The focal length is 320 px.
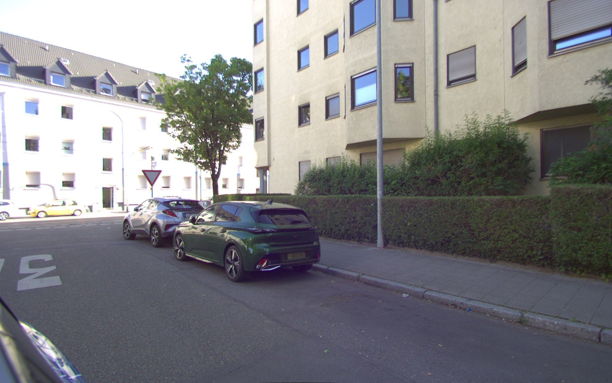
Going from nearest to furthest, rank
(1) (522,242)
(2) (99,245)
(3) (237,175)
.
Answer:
(1) (522,242), (2) (99,245), (3) (237,175)

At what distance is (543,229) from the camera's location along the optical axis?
5657 millimetres

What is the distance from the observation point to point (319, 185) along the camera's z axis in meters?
11.9

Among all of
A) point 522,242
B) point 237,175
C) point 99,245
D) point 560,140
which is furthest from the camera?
point 237,175

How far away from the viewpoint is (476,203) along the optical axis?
652 centimetres

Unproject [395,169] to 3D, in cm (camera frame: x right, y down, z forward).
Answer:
(289, -63, 978)

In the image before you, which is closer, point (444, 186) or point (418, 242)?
point (418, 242)

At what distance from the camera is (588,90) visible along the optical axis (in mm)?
6846

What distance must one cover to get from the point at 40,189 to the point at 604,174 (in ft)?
117

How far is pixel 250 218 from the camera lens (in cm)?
569

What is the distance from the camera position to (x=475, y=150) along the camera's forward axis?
7.59 metres

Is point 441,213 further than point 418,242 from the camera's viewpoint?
No

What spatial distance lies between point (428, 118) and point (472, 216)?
4.88 m

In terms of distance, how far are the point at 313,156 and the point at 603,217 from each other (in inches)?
434

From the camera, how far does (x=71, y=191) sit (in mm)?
29210

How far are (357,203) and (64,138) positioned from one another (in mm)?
30959

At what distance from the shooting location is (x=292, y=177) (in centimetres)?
1619

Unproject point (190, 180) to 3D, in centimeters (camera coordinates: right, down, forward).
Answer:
(-1335, -113, 3816)

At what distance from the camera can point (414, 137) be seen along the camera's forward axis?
10.7 m

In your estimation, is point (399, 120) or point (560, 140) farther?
point (399, 120)

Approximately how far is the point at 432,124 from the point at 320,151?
5.35 meters

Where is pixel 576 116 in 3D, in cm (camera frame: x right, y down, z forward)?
(673, -174, 779)

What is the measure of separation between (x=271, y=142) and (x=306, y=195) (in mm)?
6178
